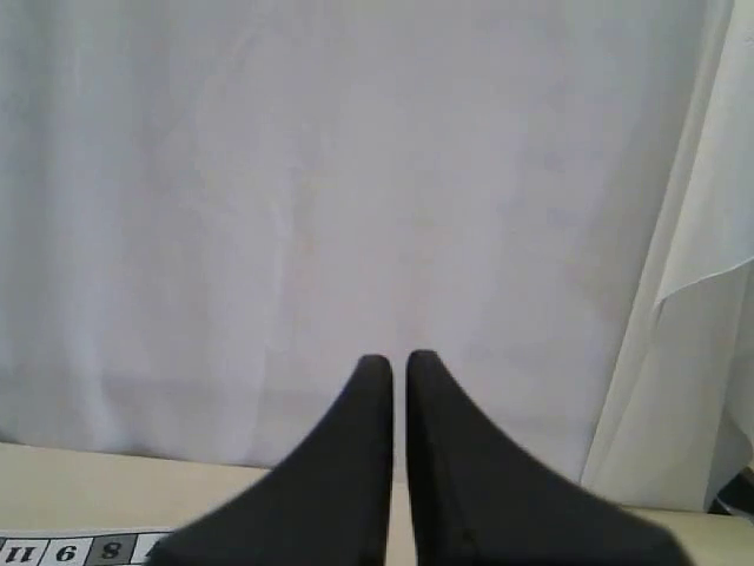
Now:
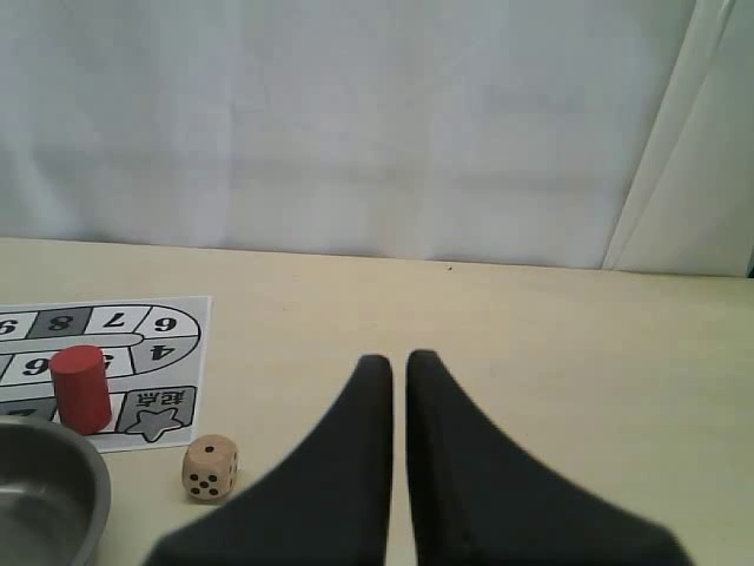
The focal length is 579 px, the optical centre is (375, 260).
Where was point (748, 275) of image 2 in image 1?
[707, 511]
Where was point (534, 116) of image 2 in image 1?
[511, 368]
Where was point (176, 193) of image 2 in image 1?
[211, 417]
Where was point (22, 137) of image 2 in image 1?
[93, 369]
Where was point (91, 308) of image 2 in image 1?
[136, 535]
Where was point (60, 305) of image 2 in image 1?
[110, 531]
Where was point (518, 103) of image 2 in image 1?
[498, 357]
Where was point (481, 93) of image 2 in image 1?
[467, 349]
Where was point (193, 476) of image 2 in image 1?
out of view
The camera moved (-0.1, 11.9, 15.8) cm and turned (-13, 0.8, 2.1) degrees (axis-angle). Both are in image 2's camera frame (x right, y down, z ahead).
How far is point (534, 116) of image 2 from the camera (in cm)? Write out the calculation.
In image 1: (511, 368)
Lens distortion: small
Corrected for the turn = (511, 368) rotated by (13, -0.8, -2.1) degrees = (502, 230)
Shift in y = 230 − 116 = 114 px
Pixels from centre = 230 − 260 = -30 px
Depth = (focal length × move down − pixels from centre × move ahead) / shift = (579 × 11.9 − (-30) × 15.8) / 114 = (6890.1 − (-474)) / 114 = 7364.1 / 114 = 64.6 cm
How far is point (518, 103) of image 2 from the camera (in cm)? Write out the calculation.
In image 1: (498, 357)
Lens distortion: small
Corrected for the turn = (498, 357) rotated by (13, -0.8, -2.1) degrees = (489, 220)
Shift in y = 220 − 103 = 117 px
Pixels from centre = 220 − 260 = -40 px
Depth = (focal length × move down − pixels from centre × move ahead) / shift = (579 × 11.9 − (-40) × 15.8) / 117 = (6890.1 − (-632)) / 117 = 7522.1 / 117 = 64.3 cm
